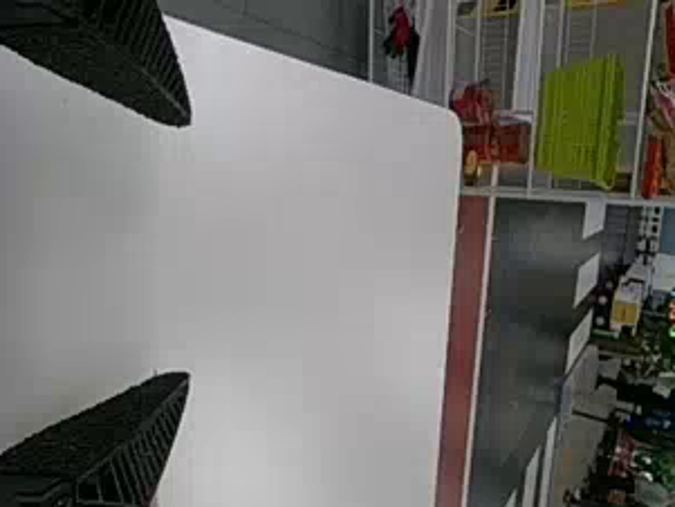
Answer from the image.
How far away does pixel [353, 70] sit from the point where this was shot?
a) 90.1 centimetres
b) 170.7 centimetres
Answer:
b
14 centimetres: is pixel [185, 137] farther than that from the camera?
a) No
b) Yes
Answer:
b
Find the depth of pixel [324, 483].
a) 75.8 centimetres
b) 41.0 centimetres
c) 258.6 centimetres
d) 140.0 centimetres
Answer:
b
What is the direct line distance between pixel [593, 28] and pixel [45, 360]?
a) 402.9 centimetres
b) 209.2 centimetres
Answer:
b
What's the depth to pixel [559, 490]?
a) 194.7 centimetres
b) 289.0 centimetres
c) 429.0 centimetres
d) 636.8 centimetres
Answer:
d
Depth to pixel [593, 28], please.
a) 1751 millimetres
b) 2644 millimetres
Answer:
a
